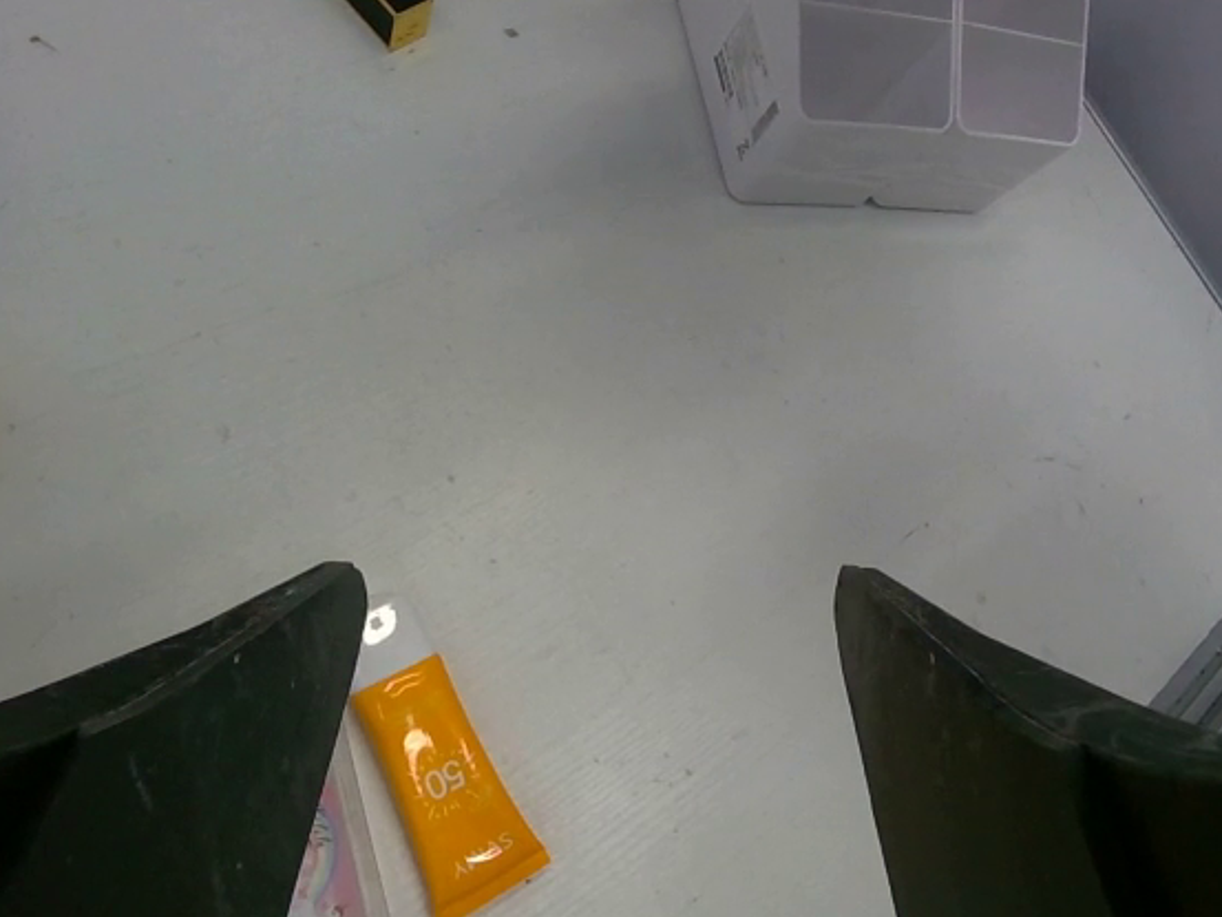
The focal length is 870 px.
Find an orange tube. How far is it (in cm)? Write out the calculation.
Location: (473, 845)
Edge pixels: (386, 679), (495, 896)
Apparent span = √((495 - 386)² + (896 - 679)²) = 243 px
True span ≈ 8.9 cm
Depth = focal length · true span / apparent span = 870 · 8.9 / 243 = 31.9 cm
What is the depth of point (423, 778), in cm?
31.0
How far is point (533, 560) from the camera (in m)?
0.366
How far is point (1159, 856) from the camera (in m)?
0.059
